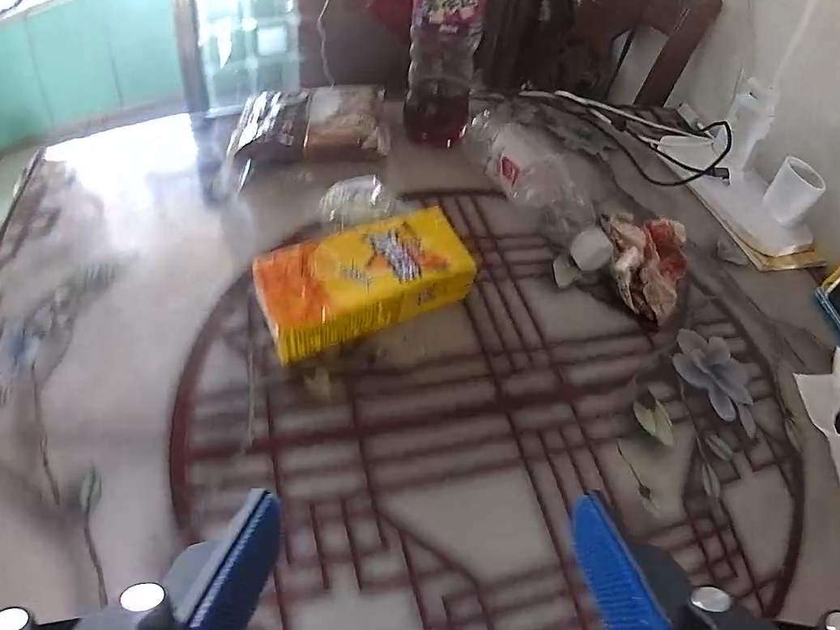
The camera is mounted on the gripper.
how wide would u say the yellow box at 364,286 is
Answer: About 7.2 centimetres.
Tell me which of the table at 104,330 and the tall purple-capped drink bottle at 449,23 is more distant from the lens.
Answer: The tall purple-capped drink bottle.
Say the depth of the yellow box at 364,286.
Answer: About 29.0 centimetres.
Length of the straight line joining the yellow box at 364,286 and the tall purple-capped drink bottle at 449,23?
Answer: About 25.6 centimetres.
